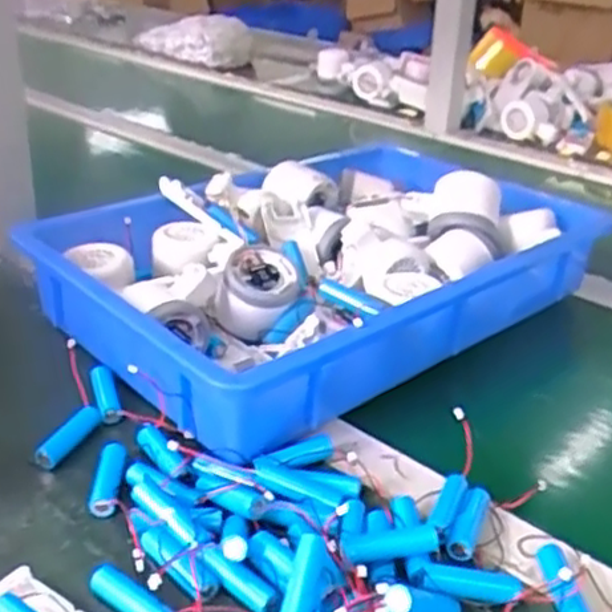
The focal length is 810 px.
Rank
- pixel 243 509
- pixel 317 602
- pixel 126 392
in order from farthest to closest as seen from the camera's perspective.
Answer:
pixel 126 392 → pixel 243 509 → pixel 317 602

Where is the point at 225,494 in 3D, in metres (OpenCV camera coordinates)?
(-0.045, 0.104, 0.450)

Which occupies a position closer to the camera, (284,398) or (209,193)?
(284,398)

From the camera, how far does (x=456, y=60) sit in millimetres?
1107

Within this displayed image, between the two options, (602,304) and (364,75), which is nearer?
(602,304)

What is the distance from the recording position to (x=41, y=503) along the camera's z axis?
0.47m

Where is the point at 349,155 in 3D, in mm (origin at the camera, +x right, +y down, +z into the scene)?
(45, -154, 821)

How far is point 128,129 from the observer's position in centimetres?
109.7

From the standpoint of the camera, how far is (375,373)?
0.55 meters

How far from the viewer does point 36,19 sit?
1817 mm

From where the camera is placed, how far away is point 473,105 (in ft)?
3.88

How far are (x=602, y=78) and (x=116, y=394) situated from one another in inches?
41.87

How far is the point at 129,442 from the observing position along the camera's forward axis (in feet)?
1.68

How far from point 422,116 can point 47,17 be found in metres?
1.06

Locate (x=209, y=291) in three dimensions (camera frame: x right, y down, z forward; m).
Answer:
(-0.070, -0.011, 0.587)

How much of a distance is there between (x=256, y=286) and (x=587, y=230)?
0.28 m

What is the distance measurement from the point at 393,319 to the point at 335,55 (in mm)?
983

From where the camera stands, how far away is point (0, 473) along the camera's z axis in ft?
1.63

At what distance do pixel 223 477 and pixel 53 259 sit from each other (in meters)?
0.22

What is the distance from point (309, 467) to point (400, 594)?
134mm

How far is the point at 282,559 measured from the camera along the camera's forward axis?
0.41m

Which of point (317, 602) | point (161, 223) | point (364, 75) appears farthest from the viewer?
point (364, 75)

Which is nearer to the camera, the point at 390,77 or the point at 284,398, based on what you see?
the point at 284,398
